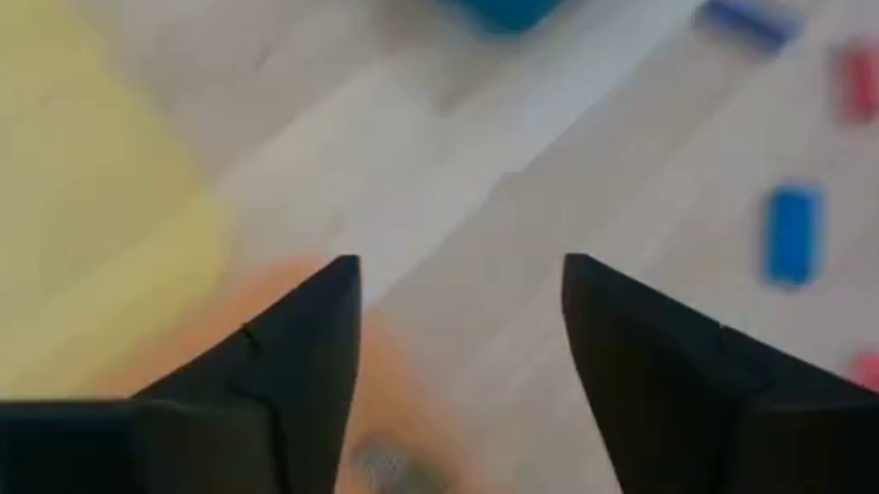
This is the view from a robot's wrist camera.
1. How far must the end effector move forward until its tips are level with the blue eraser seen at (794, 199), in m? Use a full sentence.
The remaining forward travel before the fingers are even with the blue eraser seen at (794, 199) is 0.173 m.
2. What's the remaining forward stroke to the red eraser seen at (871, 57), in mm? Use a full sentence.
Projected onto the approach axis, the distance from the fingertips to the red eraser seen at (871, 57) comes to 240 mm.
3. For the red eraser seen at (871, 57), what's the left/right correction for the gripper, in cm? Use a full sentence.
The lateral offset of the red eraser seen at (871, 57) from the gripper fingertips is 25.6 cm to the right.
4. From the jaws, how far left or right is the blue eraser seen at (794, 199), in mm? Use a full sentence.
Lining my fingers up with the blue eraser seen at (794, 199) takes a sideways move of 184 mm to the right.
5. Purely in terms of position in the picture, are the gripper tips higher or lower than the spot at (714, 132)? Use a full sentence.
The gripper tips are lower in the picture.
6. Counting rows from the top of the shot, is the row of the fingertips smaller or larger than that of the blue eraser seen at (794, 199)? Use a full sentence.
The row number is larger for the fingertips.
